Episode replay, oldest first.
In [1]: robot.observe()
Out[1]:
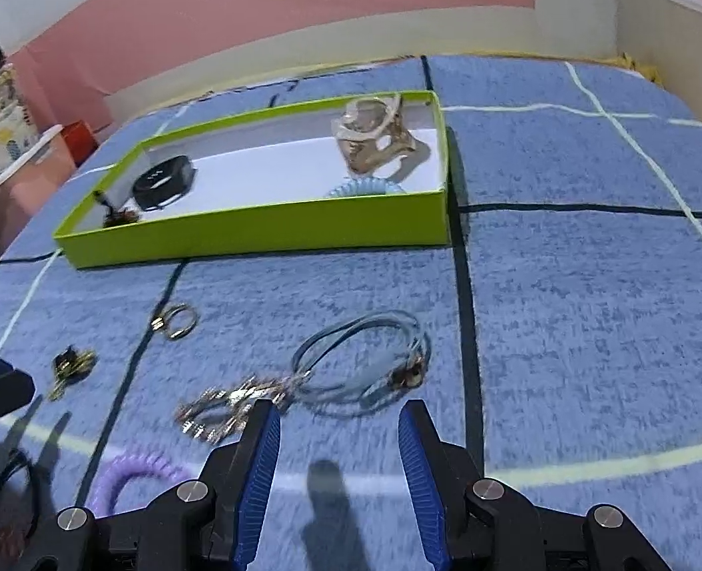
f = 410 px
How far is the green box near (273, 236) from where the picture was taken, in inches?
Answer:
8.6 in
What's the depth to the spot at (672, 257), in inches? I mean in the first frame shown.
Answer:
7.0 in
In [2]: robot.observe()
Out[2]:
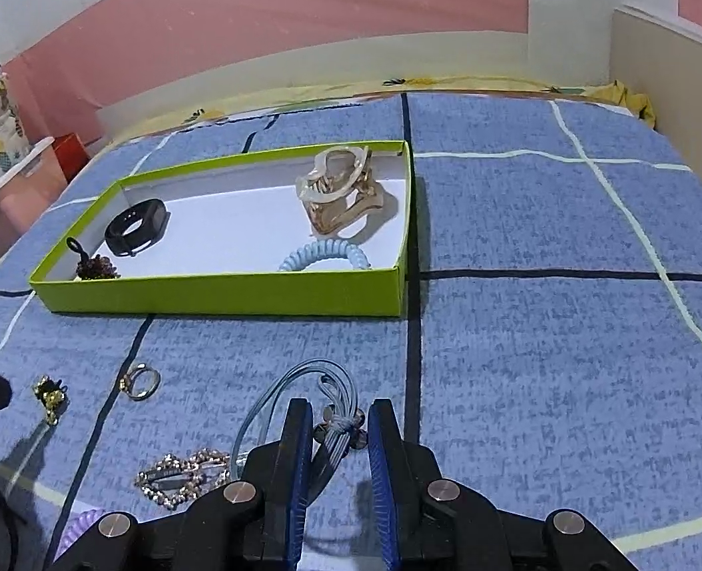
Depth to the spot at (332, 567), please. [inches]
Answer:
5.0 in
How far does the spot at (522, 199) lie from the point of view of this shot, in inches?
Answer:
11.1 in
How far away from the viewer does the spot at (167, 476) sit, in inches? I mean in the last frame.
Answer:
6.2 in
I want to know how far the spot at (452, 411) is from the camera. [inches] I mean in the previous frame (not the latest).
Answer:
5.8 in
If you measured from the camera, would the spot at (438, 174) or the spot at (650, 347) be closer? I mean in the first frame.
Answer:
The spot at (650, 347)
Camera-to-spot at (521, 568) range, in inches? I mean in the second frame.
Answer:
2.3 in
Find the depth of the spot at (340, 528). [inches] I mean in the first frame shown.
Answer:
4.8 in
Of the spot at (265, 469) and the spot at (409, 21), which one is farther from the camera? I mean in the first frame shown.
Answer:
The spot at (409, 21)
